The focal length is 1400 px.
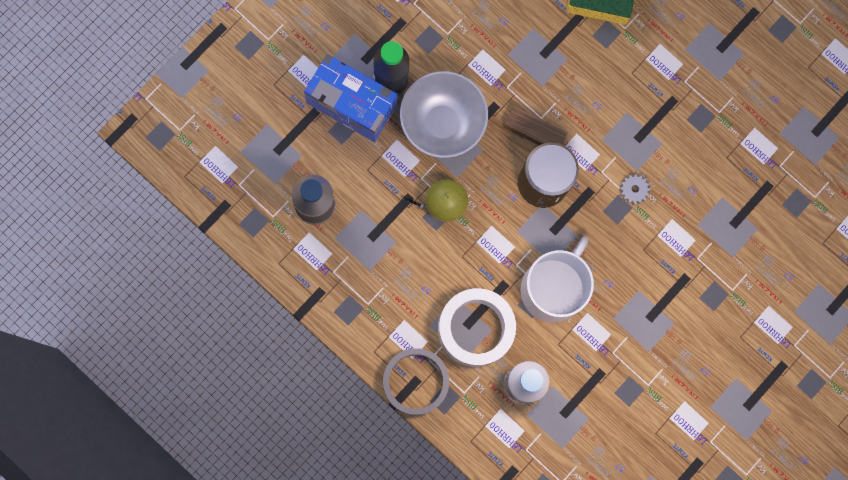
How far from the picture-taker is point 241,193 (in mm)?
2012

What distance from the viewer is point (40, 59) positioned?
2.950 metres

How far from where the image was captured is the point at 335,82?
1.968 m

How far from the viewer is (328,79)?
6.456ft

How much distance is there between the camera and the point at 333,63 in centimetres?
197.2

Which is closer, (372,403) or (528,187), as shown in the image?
(528,187)

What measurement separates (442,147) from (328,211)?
7.79 inches

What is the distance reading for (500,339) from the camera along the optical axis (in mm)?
1982

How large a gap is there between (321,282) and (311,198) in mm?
157

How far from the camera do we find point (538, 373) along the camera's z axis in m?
1.872

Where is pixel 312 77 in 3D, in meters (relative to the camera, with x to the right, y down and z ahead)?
(-0.157, -0.228, 1.968)

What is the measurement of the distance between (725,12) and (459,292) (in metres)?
0.578

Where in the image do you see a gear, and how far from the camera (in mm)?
[638,185], 2017 mm

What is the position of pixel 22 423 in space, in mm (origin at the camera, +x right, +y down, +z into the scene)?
(-527, 241, 1839)

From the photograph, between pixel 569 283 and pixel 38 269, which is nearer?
pixel 569 283

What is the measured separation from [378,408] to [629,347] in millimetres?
970

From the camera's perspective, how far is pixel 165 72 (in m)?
2.034
